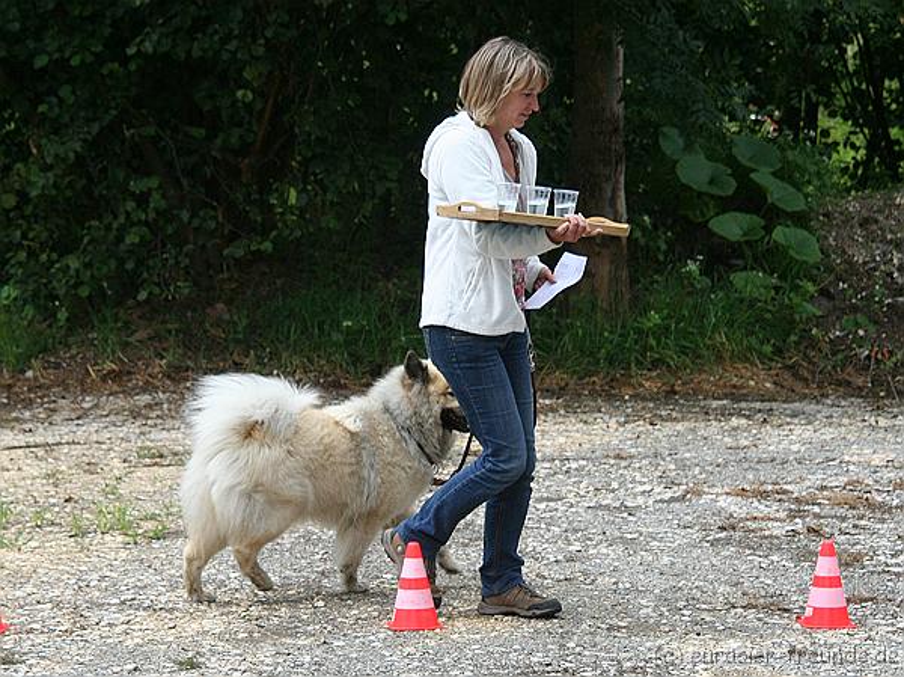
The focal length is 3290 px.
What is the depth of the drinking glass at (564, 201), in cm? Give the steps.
Endpoints: (566, 189), (566, 217)
Physical size ~ 9.2 cm
Apparent size = 217 - 189 = 28 px
Depth = focal length * physical size / apparent size = 3290 * 9.2 / 28 = 1081.0 cm
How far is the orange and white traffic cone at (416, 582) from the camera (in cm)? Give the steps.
Endpoints: (412, 542), (414, 631)
Physical size ~ 31.2 cm
Apparent size = sqrt((414 - 412)**2 + (631 - 542)**2) = 89 px
Depth = focal length * physical size / apparent size = 3290 * 31.2 / 89 = 1153.3 cm
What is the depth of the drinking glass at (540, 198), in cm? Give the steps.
Endpoints: (538, 186), (538, 215)
Physical size ~ 9.6 cm
Apparent size = 215 - 186 = 29 px
Depth = focal length * physical size / apparent size = 3290 * 9.6 / 29 = 1089.1 cm
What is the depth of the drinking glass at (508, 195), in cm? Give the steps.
Endpoints: (508, 182), (508, 212)
Physical size ~ 10.1 cm
Apparent size = 212 - 182 = 30 px
Depth = focal length * physical size / apparent size = 3290 * 10.1 / 30 = 1107.6 cm
